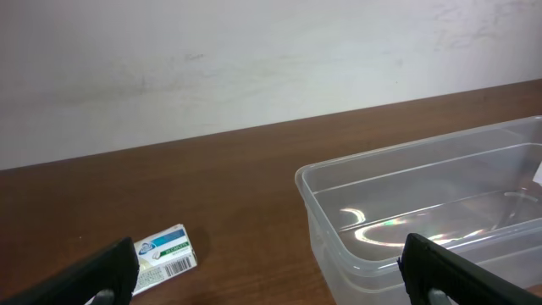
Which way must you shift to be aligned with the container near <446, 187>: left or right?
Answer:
right
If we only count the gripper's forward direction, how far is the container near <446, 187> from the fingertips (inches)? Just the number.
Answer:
8.4
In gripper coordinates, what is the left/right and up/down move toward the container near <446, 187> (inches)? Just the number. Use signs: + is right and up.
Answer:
8.5, -4.5
